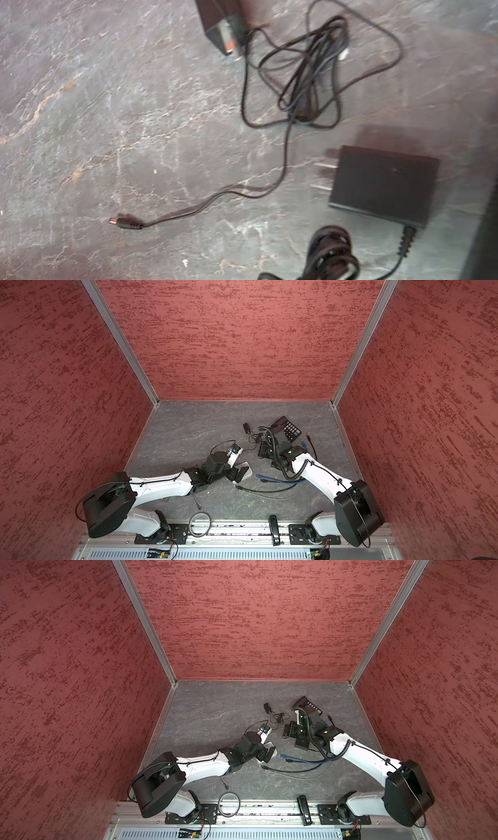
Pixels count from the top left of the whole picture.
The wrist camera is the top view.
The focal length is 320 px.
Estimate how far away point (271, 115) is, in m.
0.234
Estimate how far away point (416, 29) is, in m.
0.193
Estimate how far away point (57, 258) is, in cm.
33.4
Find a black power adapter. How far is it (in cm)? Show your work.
Position in the image: (384, 186)
Edges: (377, 217), (391, 152)
Size in the image = sqrt((391 - 377)^2 + (217 - 152)^2) = 66 px
Actual size: about 3.4 cm
Distance from the camera = focal length * actual size / size in the image = 320 * 3.4 / 66 = 16.5 cm
